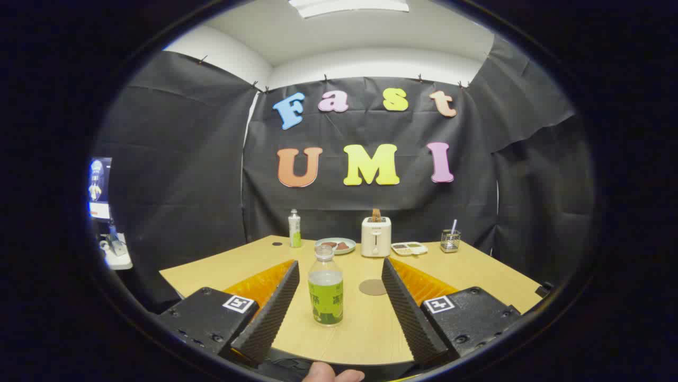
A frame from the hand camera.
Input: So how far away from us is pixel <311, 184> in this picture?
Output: 103.4 cm.
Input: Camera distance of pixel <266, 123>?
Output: 108.7 cm.
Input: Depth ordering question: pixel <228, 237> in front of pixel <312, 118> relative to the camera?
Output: Yep.
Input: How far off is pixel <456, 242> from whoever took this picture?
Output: 61.8 cm.
